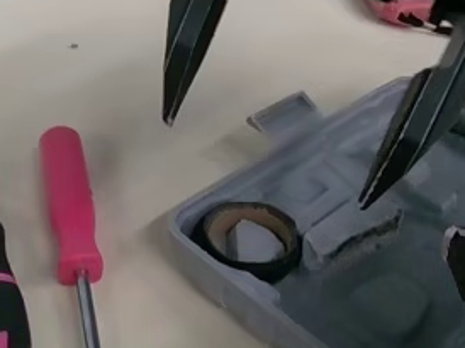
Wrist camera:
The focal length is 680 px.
In camera coordinates, the black tape roll at (221, 218) has a depth of 28.2 cm.
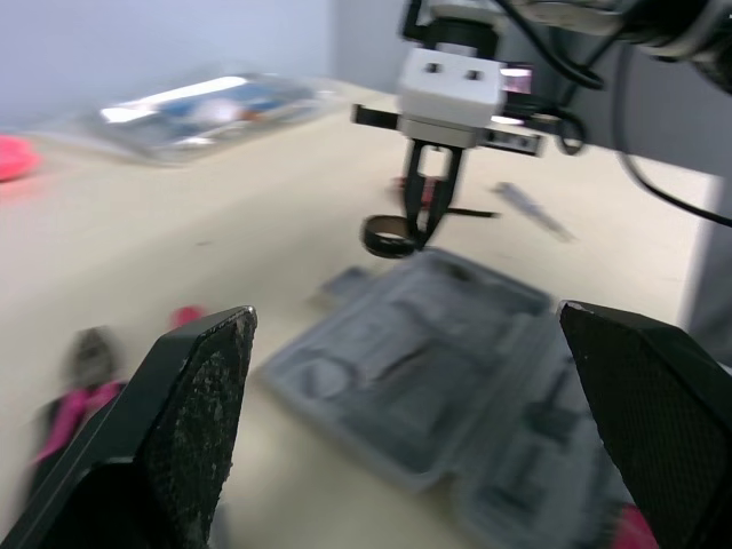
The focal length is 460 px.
In camera coordinates, the black tape roll at (384, 233) has a depth of 31.8 cm.
